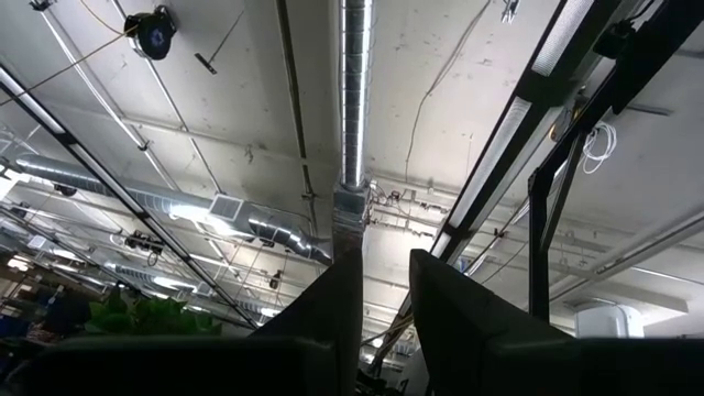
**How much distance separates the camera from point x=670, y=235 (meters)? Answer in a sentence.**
Point x=670, y=235 lies at roughly 2.22 meters from the camera.

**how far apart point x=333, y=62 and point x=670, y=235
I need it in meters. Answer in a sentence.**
The Euclidean distance from point x=333, y=62 to point x=670, y=235 measures 2.33 meters.

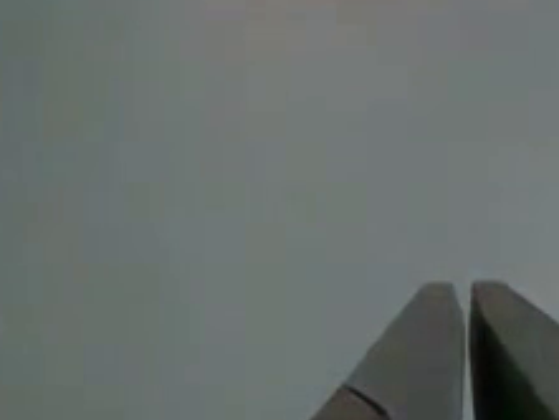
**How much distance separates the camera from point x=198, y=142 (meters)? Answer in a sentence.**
Point x=198, y=142 lies at roughly 0.31 meters from the camera.

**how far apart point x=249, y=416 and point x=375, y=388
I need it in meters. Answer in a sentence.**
The Euclidean distance from point x=249, y=416 to point x=375, y=388 measures 0.19 meters.

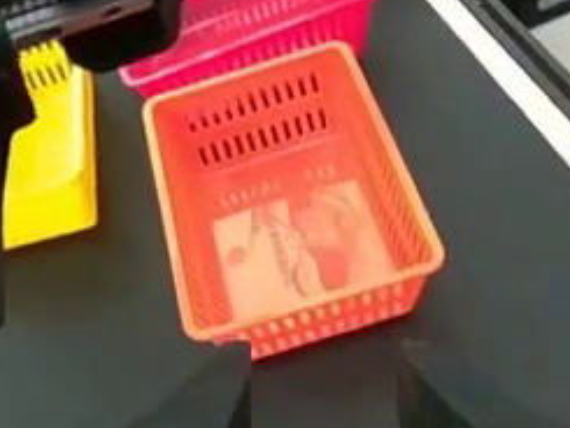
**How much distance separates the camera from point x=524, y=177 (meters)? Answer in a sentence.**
Point x=524, y=177 lies at roughly 0.39 meters from the camera.

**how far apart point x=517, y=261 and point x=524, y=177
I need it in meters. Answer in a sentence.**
The Euclidean distance from point x=517, y=261 to point x=524, y=177 measures 0.05 meters.

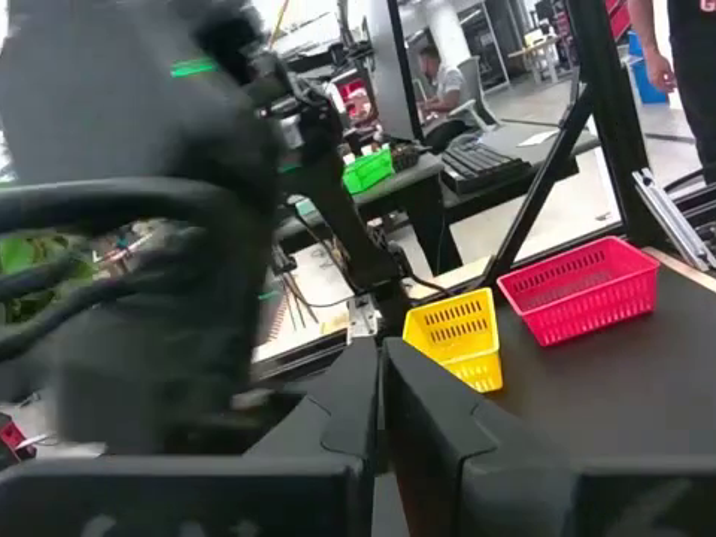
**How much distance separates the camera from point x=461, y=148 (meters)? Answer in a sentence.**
Point x=461, y=148 lies at roughly 1.29 meters from the camera.

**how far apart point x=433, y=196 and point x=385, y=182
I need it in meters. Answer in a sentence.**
The Euclidean distance from point x=433, y=196 to point x=385, y=182 measures 0.11 meters.

